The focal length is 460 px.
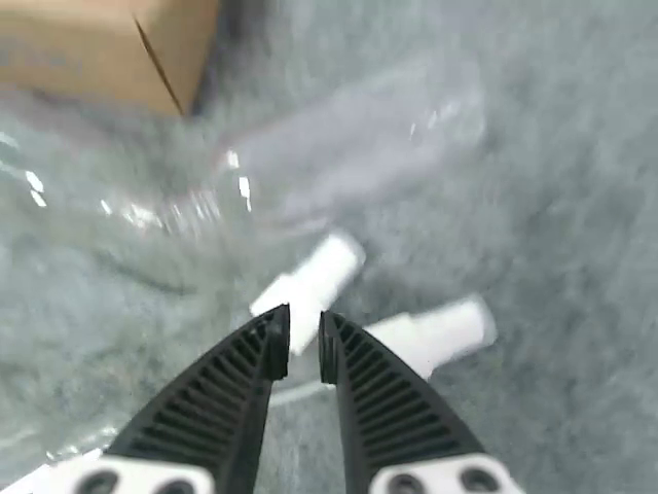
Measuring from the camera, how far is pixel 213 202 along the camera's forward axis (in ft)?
0.610

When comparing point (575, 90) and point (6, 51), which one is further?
point (575, 90)

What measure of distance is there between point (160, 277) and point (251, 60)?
3.94 inches

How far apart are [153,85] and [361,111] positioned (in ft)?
0.267

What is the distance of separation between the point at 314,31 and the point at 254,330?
14.5cm

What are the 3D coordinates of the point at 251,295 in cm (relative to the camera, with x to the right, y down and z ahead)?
(-3.3, 1.8, 17.7)

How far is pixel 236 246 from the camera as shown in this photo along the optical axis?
182mm

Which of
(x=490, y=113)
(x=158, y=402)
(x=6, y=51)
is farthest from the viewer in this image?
(x=490, y=113)

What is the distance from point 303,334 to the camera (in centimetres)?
16.6

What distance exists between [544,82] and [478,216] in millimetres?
68

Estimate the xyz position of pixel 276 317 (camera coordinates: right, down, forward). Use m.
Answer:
(-0.017, 0.019, 0.125)

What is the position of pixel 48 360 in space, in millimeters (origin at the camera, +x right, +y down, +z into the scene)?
(-105, 41, 169)

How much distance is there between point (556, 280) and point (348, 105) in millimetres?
110

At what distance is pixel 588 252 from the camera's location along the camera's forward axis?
0.184m

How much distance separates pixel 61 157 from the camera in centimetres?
18.9

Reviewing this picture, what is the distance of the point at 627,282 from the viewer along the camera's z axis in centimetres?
18.1

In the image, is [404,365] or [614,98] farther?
[614,98]

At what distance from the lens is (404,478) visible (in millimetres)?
74

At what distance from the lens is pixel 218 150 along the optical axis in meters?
0.191

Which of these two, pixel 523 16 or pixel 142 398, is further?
pixel 523 16

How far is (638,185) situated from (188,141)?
7.32 inches

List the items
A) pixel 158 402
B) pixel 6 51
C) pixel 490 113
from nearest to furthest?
1. pixel 158 402
2. pixel 6 51
3. pixel 490 113

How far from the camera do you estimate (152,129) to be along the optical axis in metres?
0.193
